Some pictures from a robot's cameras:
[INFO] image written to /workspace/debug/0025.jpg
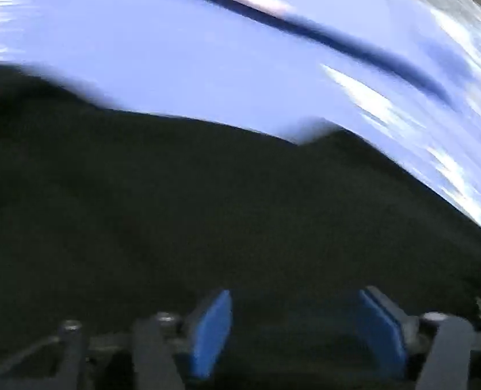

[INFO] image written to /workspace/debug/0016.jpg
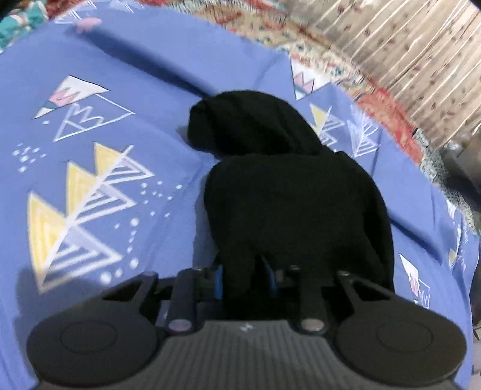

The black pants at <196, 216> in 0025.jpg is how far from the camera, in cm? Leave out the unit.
27.1
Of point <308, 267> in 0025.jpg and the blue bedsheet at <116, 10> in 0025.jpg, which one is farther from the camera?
blue bedsheet at <116, 10> in 0025.jpg
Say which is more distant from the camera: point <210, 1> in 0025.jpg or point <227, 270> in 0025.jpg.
point <210, 1> in 0025.jpg
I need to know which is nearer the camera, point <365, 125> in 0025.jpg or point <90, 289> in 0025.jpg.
point <90, 289> in 0025.jpg
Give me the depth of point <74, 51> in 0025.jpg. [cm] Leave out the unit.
33.7
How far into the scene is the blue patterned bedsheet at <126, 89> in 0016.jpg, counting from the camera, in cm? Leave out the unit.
22.7
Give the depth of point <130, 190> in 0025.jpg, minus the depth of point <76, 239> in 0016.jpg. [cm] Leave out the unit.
13.7
